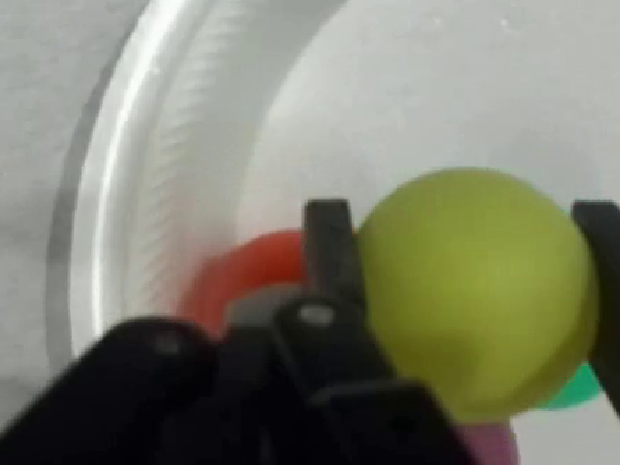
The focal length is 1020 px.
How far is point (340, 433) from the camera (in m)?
0.097
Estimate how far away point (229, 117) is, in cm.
21.2
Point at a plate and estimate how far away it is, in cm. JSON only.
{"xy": [556, 36], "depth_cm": 23.6}
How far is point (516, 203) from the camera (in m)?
0.157
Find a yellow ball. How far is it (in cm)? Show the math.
Pixel: (479, 293)
Endpoints: (462, 168), (502, 423)
Size in pixels = sqrt((502 - 462)^2 + (423 - 168)^2) = 258 px
Actual size: about 3.9 cm
Depth = focal length * actual size / size in pixels = 1020 * 3.9 / 258 = 15.4 cm
